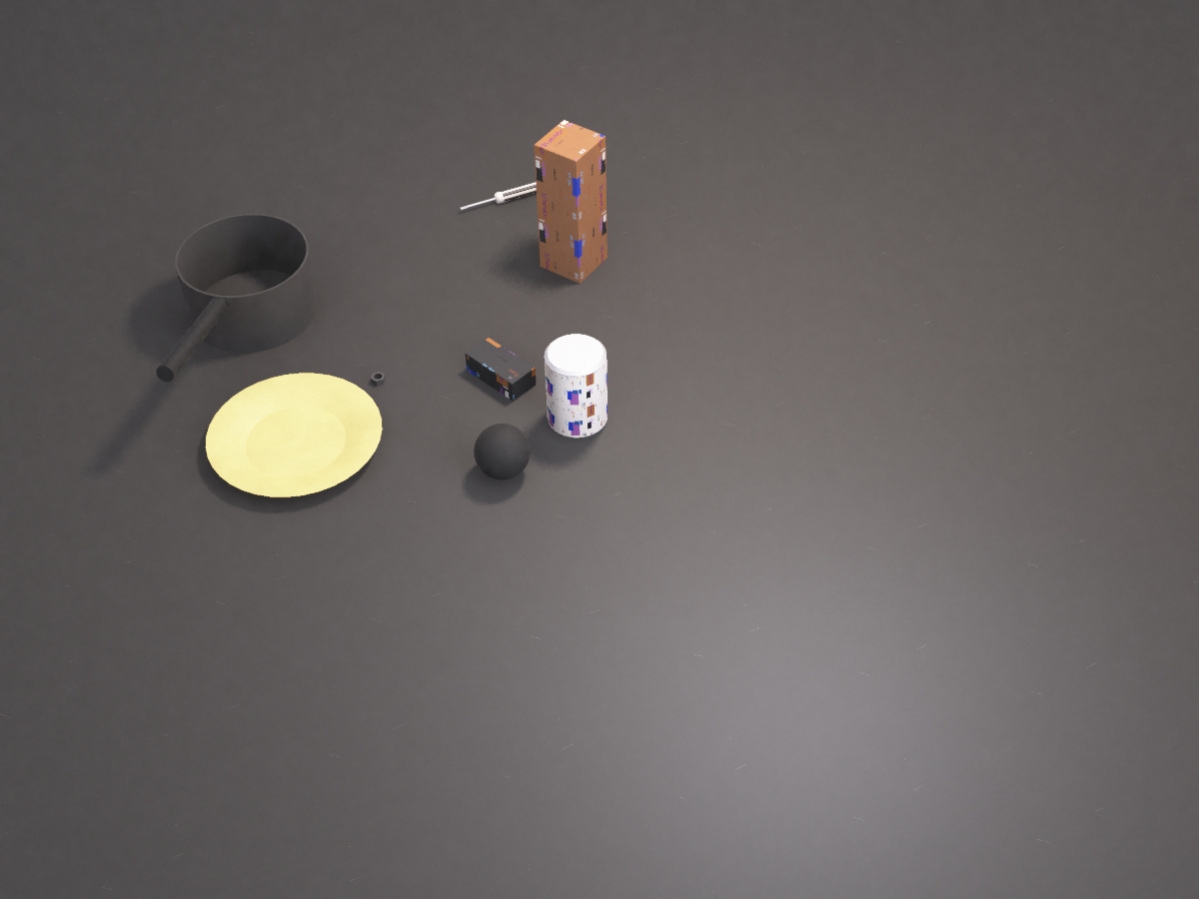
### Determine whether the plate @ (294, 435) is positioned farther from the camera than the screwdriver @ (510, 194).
No

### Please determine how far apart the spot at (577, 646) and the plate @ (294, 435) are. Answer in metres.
0.5 meters

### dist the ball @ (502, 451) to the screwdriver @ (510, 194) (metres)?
Looks like 0.6 meters.

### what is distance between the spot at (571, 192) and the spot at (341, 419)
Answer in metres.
It comes to 0.4 meters.

